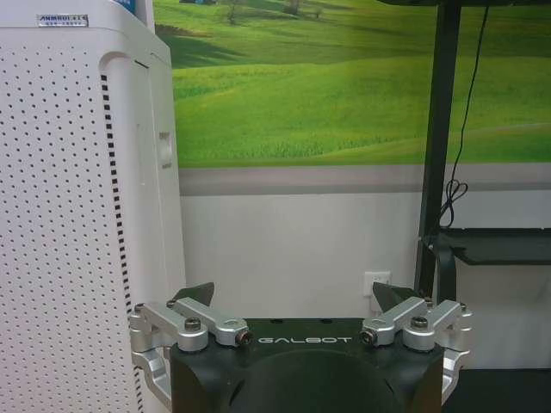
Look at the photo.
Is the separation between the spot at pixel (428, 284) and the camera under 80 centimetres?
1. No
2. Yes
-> 1
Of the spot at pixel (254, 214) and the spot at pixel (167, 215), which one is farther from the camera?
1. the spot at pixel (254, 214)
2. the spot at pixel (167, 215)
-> 1
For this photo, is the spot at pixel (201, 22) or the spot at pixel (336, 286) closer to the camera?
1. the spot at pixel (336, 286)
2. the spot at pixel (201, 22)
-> 2
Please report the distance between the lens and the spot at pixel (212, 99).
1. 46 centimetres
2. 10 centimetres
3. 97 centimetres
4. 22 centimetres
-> 3
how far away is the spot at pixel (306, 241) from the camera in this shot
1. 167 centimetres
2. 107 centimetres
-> 2
